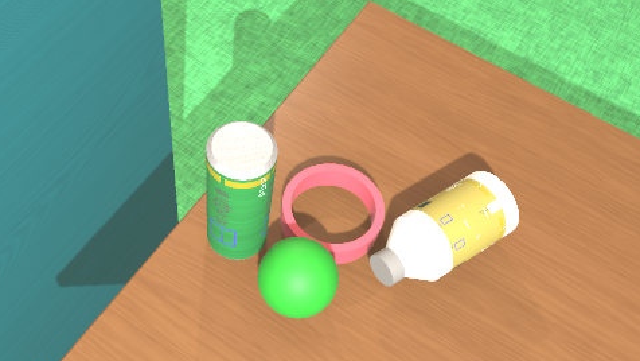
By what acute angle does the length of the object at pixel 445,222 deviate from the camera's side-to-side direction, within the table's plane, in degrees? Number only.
36
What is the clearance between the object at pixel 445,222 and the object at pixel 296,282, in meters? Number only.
0.033
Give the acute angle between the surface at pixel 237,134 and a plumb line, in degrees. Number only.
90
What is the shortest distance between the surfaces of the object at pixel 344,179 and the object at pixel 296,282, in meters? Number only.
0.005
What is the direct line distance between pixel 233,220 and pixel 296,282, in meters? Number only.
0.070
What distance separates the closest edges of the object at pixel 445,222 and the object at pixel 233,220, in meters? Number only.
0.091
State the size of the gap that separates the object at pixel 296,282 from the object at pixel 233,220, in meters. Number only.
0.016
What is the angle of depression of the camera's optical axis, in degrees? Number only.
56
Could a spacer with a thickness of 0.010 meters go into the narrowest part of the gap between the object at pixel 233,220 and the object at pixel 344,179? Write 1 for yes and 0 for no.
1
